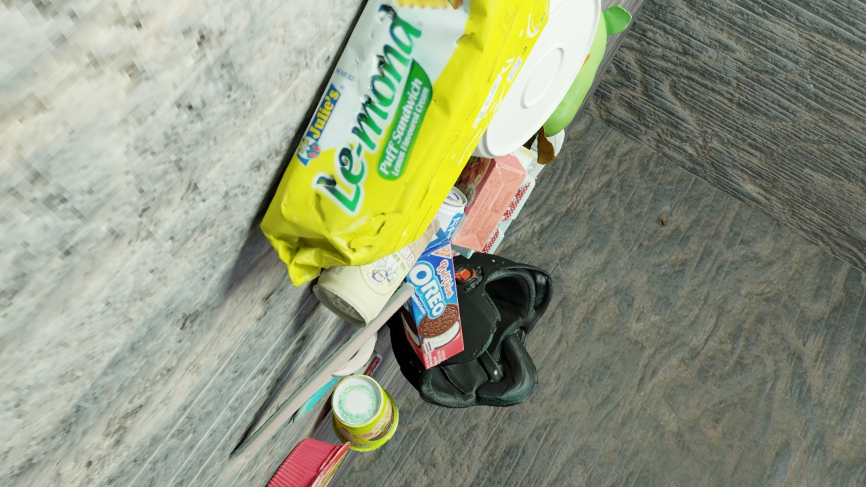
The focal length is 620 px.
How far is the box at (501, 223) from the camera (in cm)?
101.5
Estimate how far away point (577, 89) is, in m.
0.85
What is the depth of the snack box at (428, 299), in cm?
68.3
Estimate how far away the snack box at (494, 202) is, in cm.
85.6
